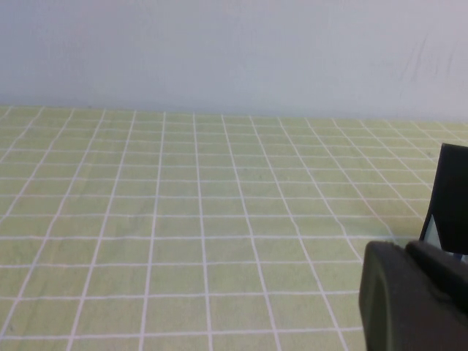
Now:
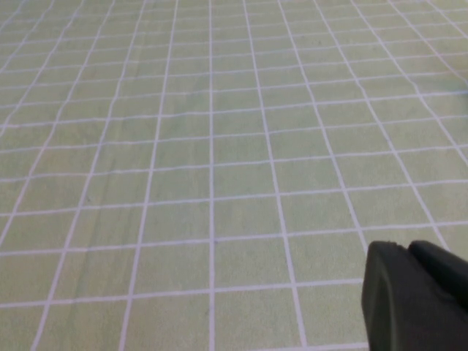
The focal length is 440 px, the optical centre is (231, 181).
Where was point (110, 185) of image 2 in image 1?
[36, 312]
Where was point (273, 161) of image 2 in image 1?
[208, 295]
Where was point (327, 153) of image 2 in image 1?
[261, 290]
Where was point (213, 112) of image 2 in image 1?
[154, 237]
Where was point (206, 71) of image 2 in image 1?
[152, 195]
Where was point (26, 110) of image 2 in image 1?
out of view
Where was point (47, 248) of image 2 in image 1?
out of view
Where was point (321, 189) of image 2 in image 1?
[253, 328]
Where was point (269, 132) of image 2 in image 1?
[207, 263]
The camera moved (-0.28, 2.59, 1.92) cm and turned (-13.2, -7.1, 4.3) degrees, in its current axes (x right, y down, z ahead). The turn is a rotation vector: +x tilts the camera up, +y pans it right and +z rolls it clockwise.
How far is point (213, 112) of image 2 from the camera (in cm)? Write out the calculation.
Match in image 1: (154, 237)
Lens distortion: small
Corrected for the turn = (154, 237) rotated by (13.2, 7.1, -4.3) degrees = (210, 139)
Disparity in y = 139 - 112 = 27 px
Pixels from centre = 139 - 181 = -42 px
Depth = (focal length * move down - pixels from centre * move ahead) / disparity = (440 * 2.59 - (-42) * 1.92) / 27 = (1139.6 - (-80.64)) / 27 = 1220.24 / 27 = 45.2 cm
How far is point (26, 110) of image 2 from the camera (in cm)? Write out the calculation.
Match in image 1: out of view, so can't triangulate
Depth by eye ≈ 47.5 cm
